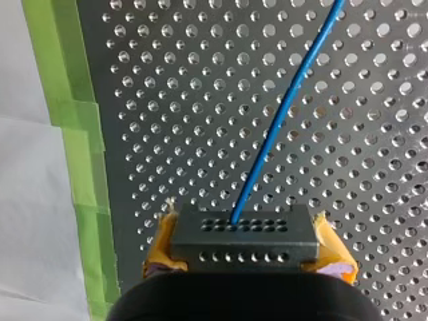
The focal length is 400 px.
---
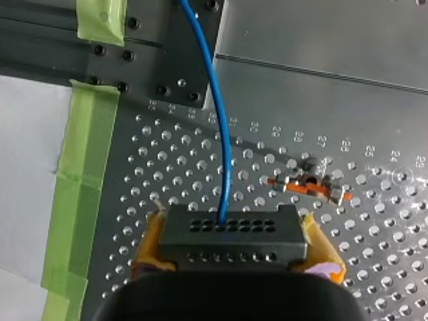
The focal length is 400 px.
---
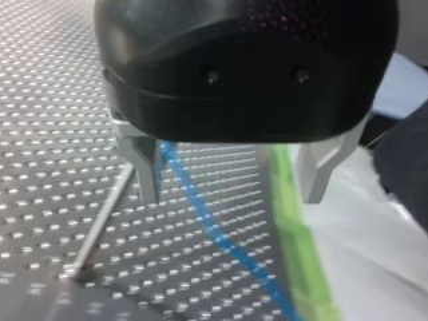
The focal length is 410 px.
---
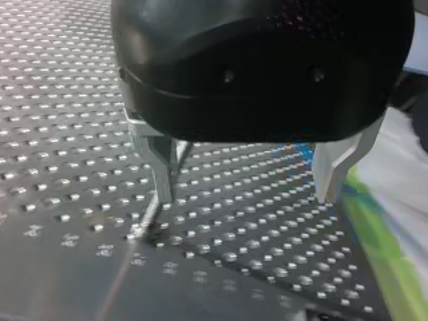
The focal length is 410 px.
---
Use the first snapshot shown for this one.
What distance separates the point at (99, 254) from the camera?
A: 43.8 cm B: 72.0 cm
A
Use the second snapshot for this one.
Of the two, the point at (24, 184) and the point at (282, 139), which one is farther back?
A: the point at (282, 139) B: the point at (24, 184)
B
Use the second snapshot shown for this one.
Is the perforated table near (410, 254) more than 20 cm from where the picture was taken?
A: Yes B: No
A
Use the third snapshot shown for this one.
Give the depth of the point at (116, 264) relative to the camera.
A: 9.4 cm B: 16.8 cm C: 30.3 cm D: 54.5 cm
C
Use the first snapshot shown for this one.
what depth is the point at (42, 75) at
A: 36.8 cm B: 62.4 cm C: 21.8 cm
A
